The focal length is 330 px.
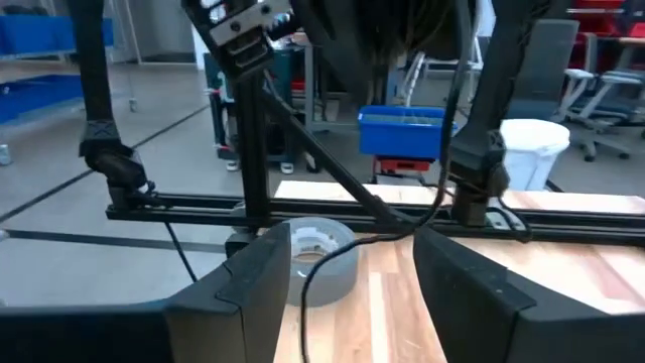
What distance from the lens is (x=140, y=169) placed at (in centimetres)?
56.7

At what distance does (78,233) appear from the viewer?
5.917ft

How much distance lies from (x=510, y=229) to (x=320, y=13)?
1.607ft

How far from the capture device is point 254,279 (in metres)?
0.067

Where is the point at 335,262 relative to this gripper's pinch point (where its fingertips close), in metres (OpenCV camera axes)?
(0.003, 0.080, 0.299)

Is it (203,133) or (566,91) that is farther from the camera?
(203,133)

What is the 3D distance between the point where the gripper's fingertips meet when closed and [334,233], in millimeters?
365

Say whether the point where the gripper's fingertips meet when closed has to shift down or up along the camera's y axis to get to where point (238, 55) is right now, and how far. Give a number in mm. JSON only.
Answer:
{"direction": "up", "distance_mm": 98}

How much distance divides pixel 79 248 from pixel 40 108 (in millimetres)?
2267

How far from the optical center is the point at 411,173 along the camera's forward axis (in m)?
2.070

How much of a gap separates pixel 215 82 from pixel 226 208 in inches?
74.84

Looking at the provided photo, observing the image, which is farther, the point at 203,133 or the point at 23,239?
the point at 203,133

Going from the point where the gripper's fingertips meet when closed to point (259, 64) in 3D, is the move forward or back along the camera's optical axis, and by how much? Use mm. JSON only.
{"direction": "forward", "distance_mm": 101}

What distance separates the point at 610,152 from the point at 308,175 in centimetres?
281.7

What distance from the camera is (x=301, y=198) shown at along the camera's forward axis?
0.650 m

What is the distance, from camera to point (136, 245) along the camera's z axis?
1712 mm

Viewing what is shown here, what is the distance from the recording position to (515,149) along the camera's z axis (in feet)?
4.894

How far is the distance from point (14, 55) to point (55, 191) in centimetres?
123.7

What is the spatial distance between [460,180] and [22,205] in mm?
2662

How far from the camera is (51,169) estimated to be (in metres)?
2.543

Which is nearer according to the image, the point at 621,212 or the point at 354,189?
the point at 354,189

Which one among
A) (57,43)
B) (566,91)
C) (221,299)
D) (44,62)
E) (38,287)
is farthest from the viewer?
(44,62)

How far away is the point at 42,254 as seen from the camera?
164.7 centimetres

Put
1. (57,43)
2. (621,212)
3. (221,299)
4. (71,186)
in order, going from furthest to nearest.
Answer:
1. (57,43)
2. (71,186)
3. (621,212)
4. (221,299)

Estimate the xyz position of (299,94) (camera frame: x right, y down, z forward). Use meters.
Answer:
(-0.191, -0.707, 2.586)

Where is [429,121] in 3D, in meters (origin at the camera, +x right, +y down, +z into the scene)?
(0.625, -0.366, 1.924)

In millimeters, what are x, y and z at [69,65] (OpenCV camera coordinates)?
(-3086, -1434, 3909)
